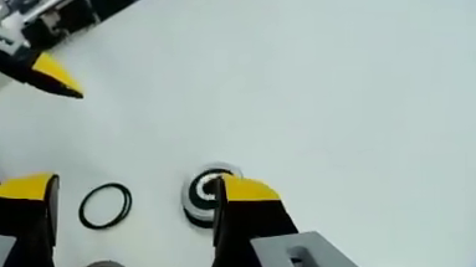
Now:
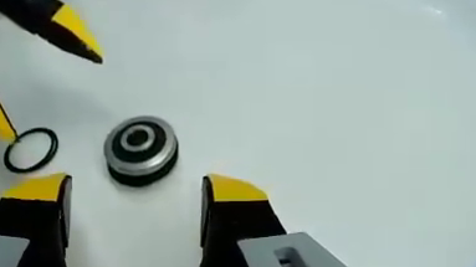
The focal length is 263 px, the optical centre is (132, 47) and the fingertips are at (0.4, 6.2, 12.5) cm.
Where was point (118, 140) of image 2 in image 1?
[194, 189]
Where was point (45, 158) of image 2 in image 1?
[120, 214]
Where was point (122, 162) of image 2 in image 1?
[197, 209]
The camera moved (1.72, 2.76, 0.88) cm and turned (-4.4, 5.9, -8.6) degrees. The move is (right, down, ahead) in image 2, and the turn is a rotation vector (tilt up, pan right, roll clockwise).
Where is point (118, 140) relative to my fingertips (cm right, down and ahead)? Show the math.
In image 1: (194, 189)
Lens distortion: too large to triangulate
Depth by eye ≈ 14.4 cm
Right of the camera ≈ -0.8 cm
Down from the camera ≈ 5.4 cm
Offset = (right, down, depth) − fingertips = (-0.8, 5.4, 14.4) − (0.4, 6.2, 12.5) = (-1.2, -0.8, 1.9) cm
Would the fingertips close on that exact spot? no
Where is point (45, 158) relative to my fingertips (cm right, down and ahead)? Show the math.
In image 1: (120, 214)
Lens distortion: too large to triangulate
Depth by eye ≈ 16.4 cm
Right of the camera ≈ -6.0 cm
Down from the camera ≈ 7.7 cm
Offset = (right, down, depth) − fingertips = (-6.0, 7.7, 16.4) − (0.4, 6.2, 12.5) = (-6.4, 1.5, 3.9) cm
Would the fingertips close on that exact spot? no
